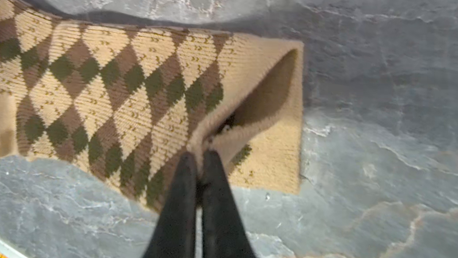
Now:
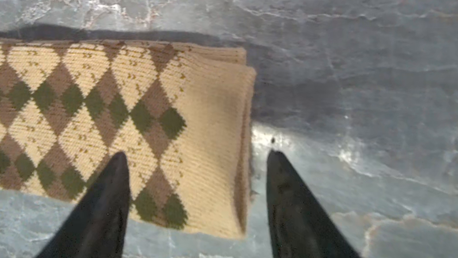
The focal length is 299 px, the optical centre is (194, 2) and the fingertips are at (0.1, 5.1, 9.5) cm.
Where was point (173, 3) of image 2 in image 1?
out of view
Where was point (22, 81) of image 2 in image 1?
[93, 57]
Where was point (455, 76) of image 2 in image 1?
out of view
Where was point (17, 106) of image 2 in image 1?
[85, 79]
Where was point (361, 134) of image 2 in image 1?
[411, 128]
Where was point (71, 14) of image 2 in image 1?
[137, 1]
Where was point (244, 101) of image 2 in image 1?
[295, 89]
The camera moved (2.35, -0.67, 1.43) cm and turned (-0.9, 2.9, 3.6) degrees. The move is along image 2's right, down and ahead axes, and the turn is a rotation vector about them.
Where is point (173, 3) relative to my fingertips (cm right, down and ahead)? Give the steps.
In image 1: out of view, so can't triangulate
Depth ≈ 14.4 cm
Right of the camera = (x − centre x) × depth / focal length = (173 − 194) × 14.4 / 299 = -1.0 cm
Down from the camera = (y − centre y) × depth / focal length = (3 − 2) × 14.4 / 299 = 0.0 cm
From the fingertips = (right, down, depth) − fingertips = (-1.0, 0.0, 14.4) − (0.1, 5.1, 9.5) = (-1.1, -5.1, 4.9) cm
Would the fingertips close on that exact spot? no
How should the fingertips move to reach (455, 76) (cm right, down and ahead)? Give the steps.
In image 1: out of view, so can't triangulate
Depth ≈ 11.4 cm
Right of the camera ≈ 9.9 cm
Down from the camera ≈ 2.6 cm
From the fingertips = (right, down, depth) − fingertips = (9.9, 2.6, 11.4) − (0.1, 5.1, 9.5) = (9.8, -2.5, 1.9) cm
Would the fingertips close on that exact spot? no
